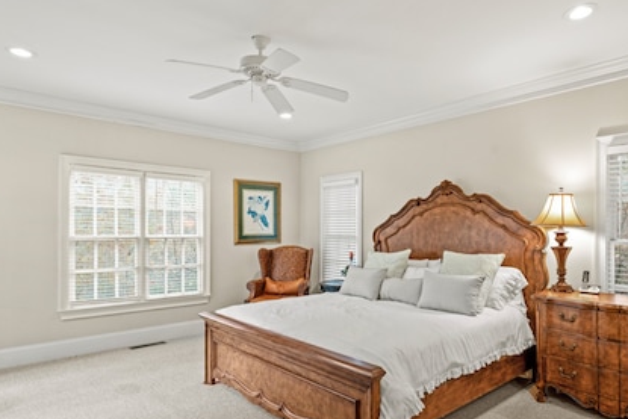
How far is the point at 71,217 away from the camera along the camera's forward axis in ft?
17.0

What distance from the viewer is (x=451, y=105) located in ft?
15.5

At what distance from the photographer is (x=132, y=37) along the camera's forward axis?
3442 millimetres

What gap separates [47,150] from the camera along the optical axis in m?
5.07

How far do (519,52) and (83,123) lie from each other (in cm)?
459

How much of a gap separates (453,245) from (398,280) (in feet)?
2.73

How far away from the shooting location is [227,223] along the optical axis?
625 centimetres

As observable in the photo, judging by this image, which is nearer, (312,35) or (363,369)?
(363,369)

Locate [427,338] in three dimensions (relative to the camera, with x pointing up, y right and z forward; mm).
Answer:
(-865, 767, 2781)

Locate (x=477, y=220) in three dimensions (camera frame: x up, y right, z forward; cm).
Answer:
(-11, 172, 436)

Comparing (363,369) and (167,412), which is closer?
(363,369)

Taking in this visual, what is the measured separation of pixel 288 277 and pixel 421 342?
3408mm

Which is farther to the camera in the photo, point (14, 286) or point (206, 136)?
point (206, 136)

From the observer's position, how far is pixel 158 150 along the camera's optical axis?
5747 mm

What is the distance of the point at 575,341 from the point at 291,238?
4.57 m

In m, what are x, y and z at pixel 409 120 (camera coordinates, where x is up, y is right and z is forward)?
(1.07, 1.18, 5.26)

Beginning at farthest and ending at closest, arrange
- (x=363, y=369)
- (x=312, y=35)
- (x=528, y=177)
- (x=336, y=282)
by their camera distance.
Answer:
(x=336, y=282), (x=528, y=177), (x=312, y=35), (x=363, y=369)

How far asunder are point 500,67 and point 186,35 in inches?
99.0

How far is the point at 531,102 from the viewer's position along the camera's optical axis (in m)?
4.08

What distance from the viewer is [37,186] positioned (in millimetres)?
4985

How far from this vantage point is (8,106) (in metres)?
4.88

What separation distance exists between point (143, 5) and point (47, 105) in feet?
8.78

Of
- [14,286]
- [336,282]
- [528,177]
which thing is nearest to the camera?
[528,177]
